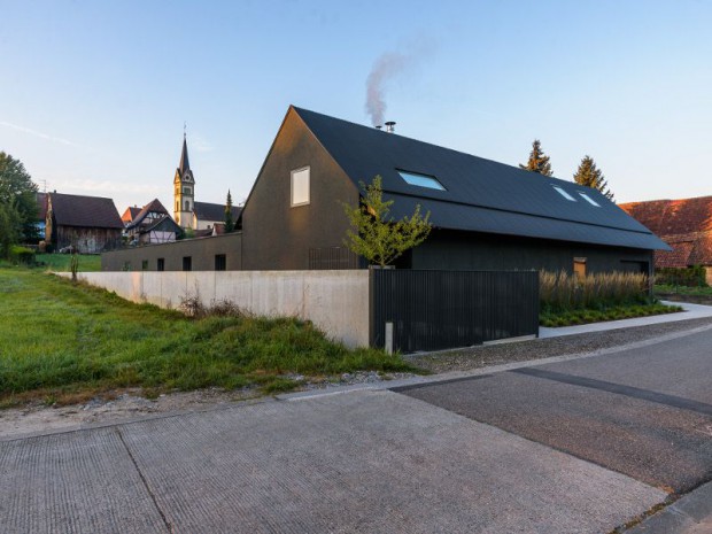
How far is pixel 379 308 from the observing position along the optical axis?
7.80 meters

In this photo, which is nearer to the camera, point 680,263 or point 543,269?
point 543,269

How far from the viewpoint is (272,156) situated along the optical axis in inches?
626

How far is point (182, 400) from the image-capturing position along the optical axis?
17.3ft

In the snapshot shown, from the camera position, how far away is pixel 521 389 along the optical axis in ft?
19.1

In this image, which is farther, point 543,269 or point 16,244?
point 16,244

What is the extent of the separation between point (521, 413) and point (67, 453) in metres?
4.38

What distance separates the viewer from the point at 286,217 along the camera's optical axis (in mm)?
14930

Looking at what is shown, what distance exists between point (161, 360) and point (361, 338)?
3.33 metres

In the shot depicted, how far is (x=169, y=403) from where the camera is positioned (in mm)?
5141

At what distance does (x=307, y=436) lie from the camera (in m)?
4.05

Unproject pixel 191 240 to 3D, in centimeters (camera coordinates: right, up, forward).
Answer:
(-731, 117, 1933)

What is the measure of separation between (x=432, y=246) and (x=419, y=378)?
685 cm

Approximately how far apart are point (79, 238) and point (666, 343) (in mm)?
60833

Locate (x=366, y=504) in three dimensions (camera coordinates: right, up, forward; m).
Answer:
(0.07, -1.56, 2.86)

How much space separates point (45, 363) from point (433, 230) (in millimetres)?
9485

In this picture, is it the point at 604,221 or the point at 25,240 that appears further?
the point at 25,240

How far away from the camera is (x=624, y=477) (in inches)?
131

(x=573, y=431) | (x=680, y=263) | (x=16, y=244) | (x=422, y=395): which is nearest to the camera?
(x=573, y=431)

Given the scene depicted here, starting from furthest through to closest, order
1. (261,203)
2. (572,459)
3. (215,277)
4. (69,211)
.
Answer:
(69,211), (261,203), (215,277), (572,459)

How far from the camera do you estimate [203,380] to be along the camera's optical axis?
231 inches

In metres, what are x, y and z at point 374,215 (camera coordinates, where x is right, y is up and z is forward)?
(0.47, 1.29, 10.86)

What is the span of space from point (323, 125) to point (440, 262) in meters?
6.02
